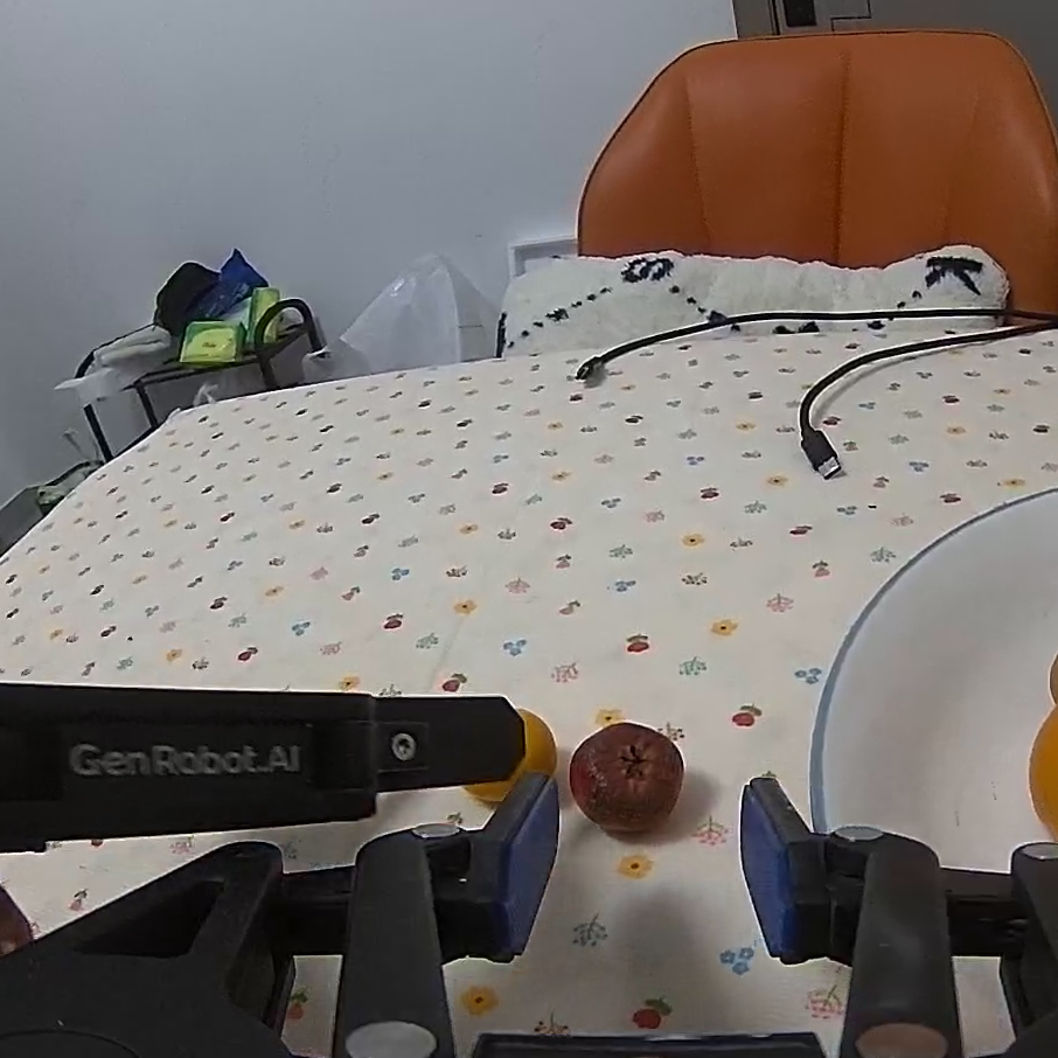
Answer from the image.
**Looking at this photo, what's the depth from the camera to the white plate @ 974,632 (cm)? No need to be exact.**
Roughly 21 centimeters

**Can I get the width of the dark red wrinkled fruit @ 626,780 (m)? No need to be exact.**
Roughly 0.03 meters

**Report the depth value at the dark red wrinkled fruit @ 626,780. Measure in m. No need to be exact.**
Roughly 0.20 meters

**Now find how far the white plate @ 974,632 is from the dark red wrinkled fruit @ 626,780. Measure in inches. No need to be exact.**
Roughly 4 inches

